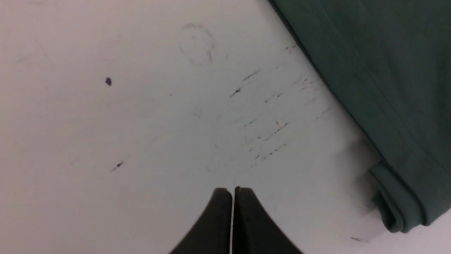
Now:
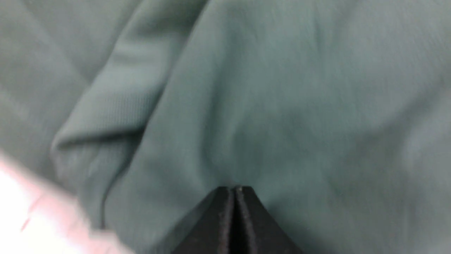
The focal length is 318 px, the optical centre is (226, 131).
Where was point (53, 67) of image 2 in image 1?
out of view
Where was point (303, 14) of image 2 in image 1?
out of view
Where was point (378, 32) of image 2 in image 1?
out of view
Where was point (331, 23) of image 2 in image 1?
out of view
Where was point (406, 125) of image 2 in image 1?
out of view
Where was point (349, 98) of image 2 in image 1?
out of view
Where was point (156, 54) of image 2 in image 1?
out of view
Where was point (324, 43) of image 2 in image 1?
out of view
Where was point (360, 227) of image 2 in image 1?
out of view
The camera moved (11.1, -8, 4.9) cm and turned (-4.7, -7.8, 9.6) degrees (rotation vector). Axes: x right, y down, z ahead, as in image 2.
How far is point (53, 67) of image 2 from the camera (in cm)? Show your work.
Same point in image 1: out of view, so can't triangulate
Depth by eye ≈ 11.5 cm
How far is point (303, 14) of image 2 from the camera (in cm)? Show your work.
Same point in image 1: out of view, so can't triangulate
Depth by eye ≈ 11.2 cm
